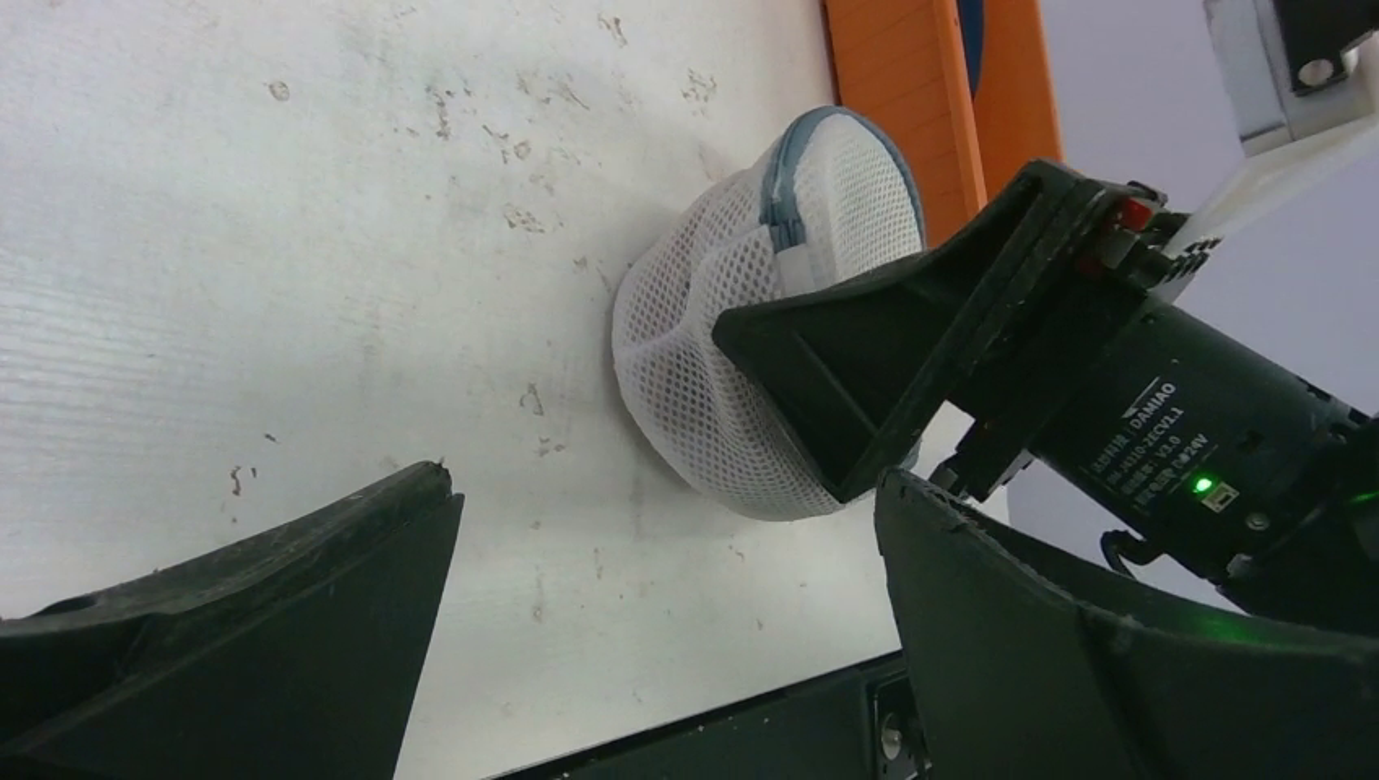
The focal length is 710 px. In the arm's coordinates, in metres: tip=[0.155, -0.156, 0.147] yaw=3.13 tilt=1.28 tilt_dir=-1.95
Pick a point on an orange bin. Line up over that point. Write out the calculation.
Orange bin: pixel (965, 137)
Spot straight below the gripper: (356, 504)
Gap right in the image ≈ 0.321 m
Gap up in the image ≈ 0.256 m
Image right, in the arm's axes = (cos(yaw), sin(yaw)) = (cos(3.13), sin(3.13)) = (-1.000, 0.012)
Image up, in the arm's axes = (-sin(yaw), cos(yaw)) = (-0.012, -1.000)
Move = gap right * image right + gap up * image up = 0.321 * (-1.000, 0.012) + 0.256 * (-0.012, -1.000) = (-0.324, -0.252) m
Target = tip + move = (0.155, -0.156) + (-0.324, -0.252) = (-0.169, -0.408) m
Distance to move = sqrt((-0.324)^2 + (-0.252)^2) = 0.410 m
Lined up before the move (within 0.02 m)? 0.410 >= 0.02, so no
